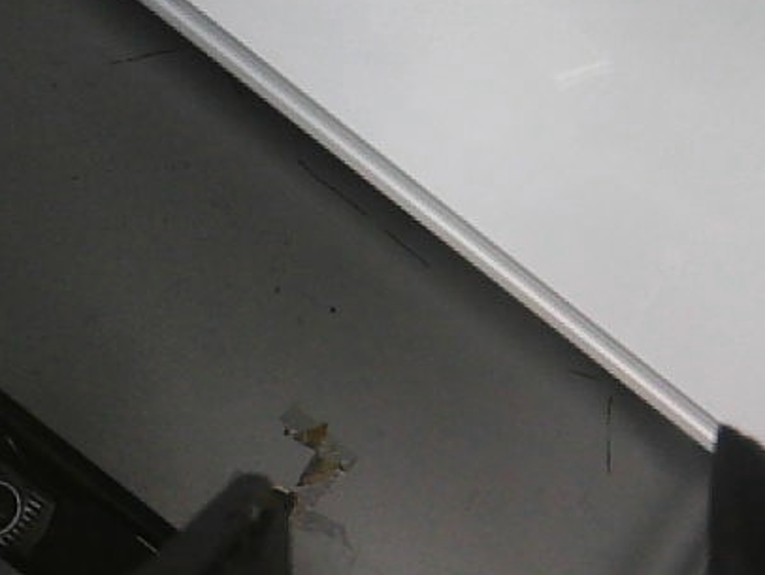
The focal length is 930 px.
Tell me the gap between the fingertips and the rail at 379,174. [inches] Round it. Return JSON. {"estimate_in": 14}
